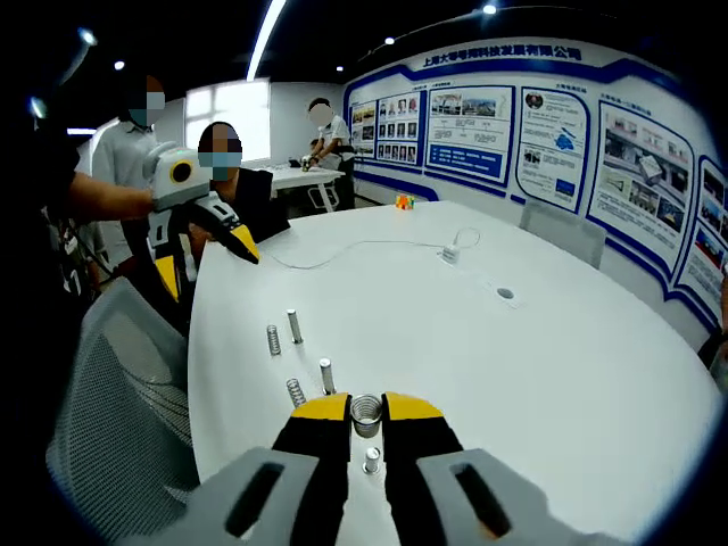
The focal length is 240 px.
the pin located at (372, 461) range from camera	15.8 centimetres
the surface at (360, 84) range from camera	325.0 centimetres
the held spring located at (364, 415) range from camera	10.7 centimetres
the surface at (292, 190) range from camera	239.5 centimetres
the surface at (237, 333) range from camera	34.1 centimetres
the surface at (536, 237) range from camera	82.5 centimetres
